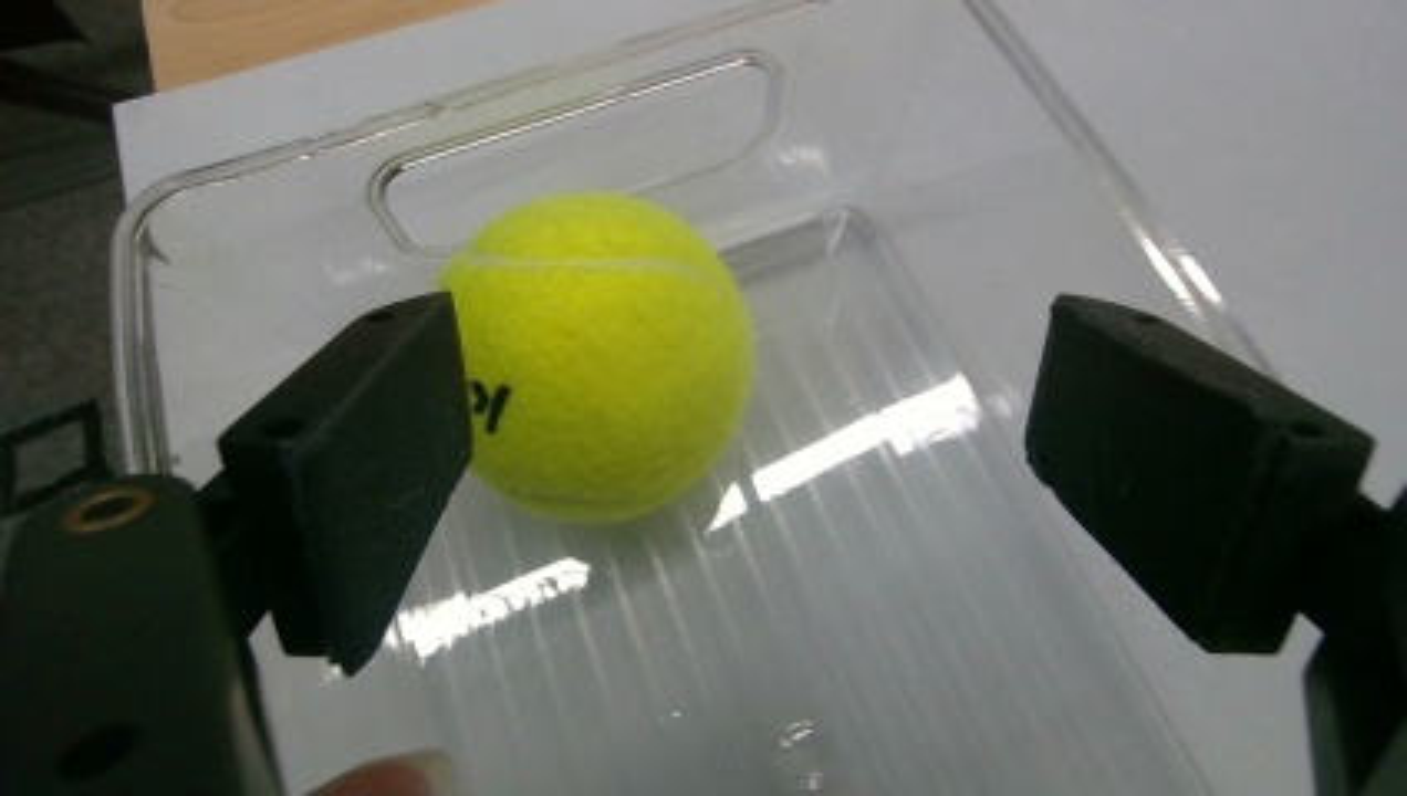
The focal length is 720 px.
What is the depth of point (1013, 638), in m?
0.16
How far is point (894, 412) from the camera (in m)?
0.18
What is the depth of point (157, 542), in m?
0.06
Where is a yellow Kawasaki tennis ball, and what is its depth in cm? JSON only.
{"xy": [598, 300], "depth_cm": 12.1}
